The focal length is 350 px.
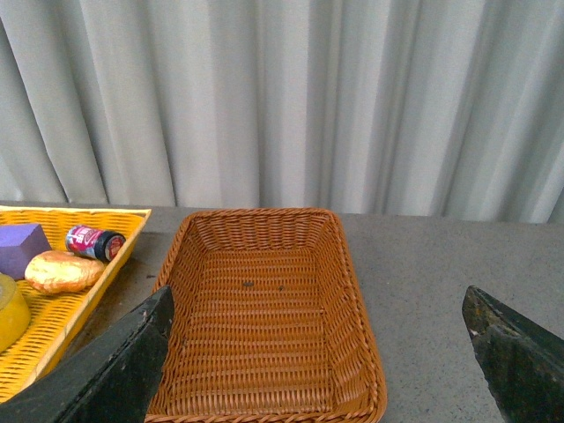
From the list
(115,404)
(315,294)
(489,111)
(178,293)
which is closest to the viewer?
(115,404)

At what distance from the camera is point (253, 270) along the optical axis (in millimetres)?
525

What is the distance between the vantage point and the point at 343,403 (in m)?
0.343

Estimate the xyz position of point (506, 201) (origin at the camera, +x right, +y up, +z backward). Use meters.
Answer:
(0.439, 0.028, -0.683)

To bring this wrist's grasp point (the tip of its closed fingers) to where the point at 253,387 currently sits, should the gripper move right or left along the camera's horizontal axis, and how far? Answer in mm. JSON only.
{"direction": "left", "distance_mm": 38}

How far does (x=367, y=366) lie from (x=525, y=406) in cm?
27.1

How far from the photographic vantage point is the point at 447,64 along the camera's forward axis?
0.562 metres

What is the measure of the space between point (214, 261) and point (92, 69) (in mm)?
390

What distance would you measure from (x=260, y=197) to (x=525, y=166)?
0.513m

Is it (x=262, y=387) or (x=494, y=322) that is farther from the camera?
(x=262, y=387)

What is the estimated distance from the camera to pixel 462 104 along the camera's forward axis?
0.587 metres

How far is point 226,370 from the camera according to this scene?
37.8 centimetres

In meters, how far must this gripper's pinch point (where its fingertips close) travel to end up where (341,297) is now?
0.340

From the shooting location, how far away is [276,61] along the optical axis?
58.5cm

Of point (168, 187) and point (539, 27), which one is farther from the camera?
point (168, 187)

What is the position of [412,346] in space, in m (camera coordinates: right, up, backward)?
(0.158, -0.159, -0.423)

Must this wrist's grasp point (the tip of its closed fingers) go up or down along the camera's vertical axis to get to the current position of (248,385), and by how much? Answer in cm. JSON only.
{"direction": "down", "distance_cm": 15.5}

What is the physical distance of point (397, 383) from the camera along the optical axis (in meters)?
0.379

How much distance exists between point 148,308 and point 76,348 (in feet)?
1.389

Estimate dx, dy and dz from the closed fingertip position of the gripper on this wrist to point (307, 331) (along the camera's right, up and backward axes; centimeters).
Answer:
(2.2, -11.8, -32.4)

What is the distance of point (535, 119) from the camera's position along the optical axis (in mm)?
595

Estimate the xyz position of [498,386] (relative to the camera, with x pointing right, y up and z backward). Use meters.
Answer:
(0.053, -0.042, -0.085)

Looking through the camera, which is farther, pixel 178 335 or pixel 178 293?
pixel 178 293

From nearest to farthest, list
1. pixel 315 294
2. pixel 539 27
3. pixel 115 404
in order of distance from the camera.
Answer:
pixel 115 404, pixel 315 294, pixel 539 27

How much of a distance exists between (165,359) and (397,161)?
661mm

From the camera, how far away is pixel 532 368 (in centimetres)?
7.5
